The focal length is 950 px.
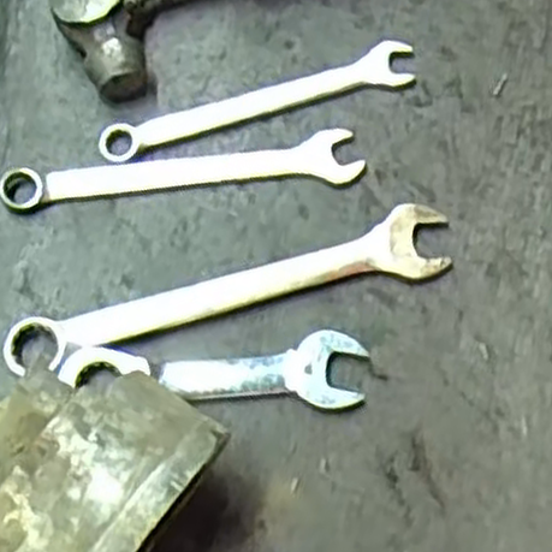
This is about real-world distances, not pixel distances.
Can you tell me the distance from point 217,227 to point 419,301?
0.10 meters

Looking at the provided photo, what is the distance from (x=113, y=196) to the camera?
0.45m

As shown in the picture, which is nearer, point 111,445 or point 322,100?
point 111,445

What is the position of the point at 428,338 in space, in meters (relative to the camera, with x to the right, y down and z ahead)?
(0.070, 0.029, 0.437)

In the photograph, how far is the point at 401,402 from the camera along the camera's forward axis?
0.43m

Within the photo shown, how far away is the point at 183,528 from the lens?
40.7 centimetres

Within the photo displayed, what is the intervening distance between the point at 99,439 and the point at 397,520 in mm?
151

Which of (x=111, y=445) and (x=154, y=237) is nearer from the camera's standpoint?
(x=111, y=445)

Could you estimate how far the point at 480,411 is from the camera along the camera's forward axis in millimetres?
429

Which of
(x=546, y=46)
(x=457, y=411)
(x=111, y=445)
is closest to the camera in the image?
(x=111, y=445)

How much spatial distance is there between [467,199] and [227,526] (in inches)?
7.42

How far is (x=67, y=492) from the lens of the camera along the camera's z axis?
32.1 cm

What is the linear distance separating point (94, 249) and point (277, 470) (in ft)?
0.43

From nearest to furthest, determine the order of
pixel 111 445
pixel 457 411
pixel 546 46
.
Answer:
1. pixel 111 445
2. pixel 457 411
3. pixel 546 46

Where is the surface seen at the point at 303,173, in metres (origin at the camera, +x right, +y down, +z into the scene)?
(0.013, -0.049, 0.453)

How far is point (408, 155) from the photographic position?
0.46 meters

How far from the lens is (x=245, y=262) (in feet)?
1.45

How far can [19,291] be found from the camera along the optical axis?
1.413 feet

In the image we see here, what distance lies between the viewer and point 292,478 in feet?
1.36

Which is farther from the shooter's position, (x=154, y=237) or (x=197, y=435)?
(x=154, y=237)

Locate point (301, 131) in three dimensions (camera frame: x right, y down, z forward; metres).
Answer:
(0.012, -0.070, 0.463)

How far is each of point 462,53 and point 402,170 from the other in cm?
6.9

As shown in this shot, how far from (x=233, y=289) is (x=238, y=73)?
0.368 feet
